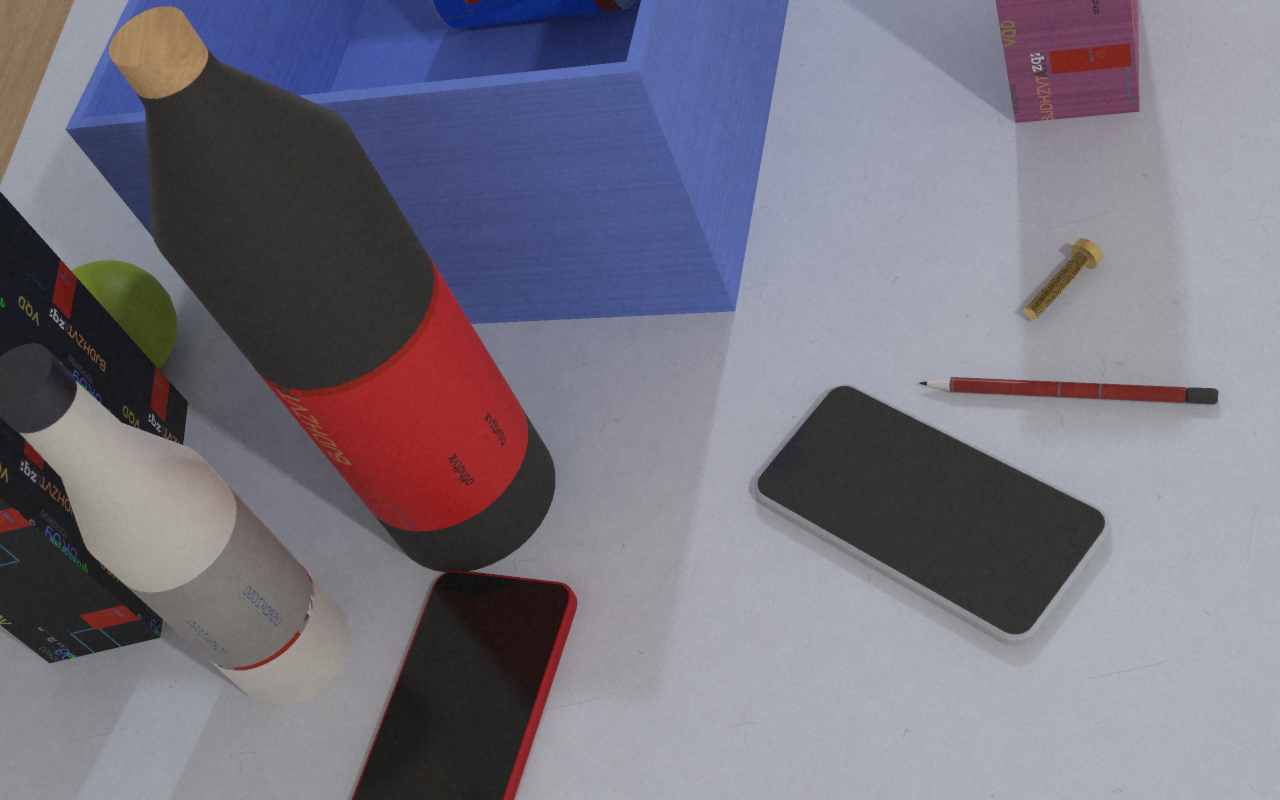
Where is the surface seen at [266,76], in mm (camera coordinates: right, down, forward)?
(-221, -191, 965)

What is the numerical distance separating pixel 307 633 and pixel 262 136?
0.255 metres

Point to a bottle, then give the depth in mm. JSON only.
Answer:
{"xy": [333, 300], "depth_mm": 636}

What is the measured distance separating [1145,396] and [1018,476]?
0.069 metres

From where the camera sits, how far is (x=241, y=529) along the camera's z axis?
0.701 metres

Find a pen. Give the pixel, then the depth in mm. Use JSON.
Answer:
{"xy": [1077, 390], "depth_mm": 740}

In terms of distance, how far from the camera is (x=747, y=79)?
0.869 meters

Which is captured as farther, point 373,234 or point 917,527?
point 917,527

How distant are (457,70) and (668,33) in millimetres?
295

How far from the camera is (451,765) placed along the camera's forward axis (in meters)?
0.722

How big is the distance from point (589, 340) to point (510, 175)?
11.3 cm

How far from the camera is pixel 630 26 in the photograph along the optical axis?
0.984 meters

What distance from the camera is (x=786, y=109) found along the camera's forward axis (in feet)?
2.979

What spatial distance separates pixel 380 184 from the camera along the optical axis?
651mm

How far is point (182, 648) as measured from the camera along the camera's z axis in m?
0.815

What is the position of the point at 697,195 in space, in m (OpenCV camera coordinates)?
(0.027, -0.098, 0.779)

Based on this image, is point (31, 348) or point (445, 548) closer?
point (31, 348)

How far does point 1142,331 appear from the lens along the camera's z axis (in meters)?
0.755

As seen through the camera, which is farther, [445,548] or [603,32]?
[603,32]
